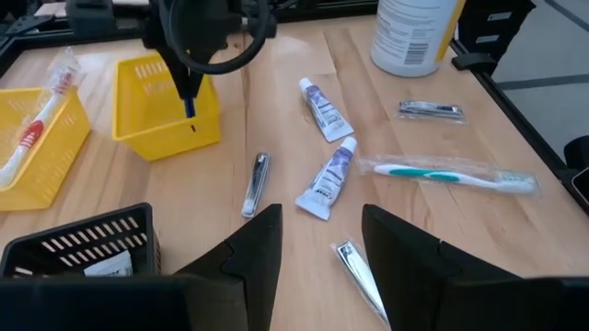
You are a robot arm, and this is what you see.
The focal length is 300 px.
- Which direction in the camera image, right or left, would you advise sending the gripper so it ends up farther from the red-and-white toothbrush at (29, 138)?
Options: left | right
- right
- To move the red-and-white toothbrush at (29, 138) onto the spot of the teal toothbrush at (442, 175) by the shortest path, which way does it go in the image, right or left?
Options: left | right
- right
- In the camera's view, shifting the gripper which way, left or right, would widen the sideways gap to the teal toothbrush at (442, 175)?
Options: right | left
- left
